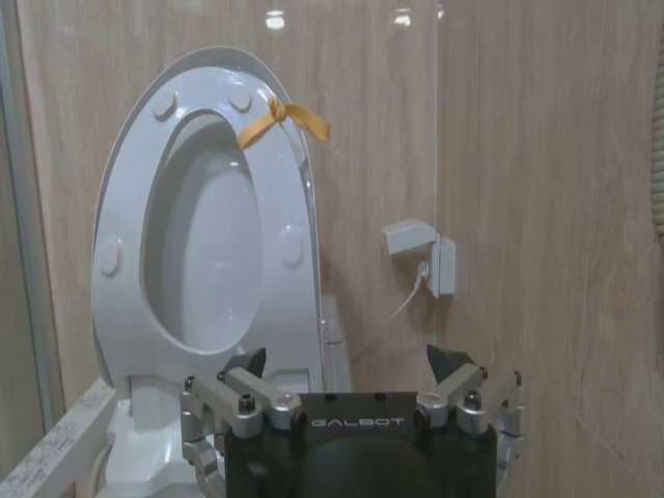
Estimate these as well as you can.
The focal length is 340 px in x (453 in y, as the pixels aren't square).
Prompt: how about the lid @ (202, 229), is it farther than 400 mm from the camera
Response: yes

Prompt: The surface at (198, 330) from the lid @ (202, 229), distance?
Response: roughly 139 mm

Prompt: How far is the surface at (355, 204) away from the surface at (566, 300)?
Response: roughly 561 mm

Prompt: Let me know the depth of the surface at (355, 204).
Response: roughly 893 mm

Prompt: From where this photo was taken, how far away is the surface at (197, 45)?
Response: roughly 847 mm

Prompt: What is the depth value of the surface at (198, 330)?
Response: roughly 613 mm

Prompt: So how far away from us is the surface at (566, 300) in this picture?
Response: roughly 396 mm

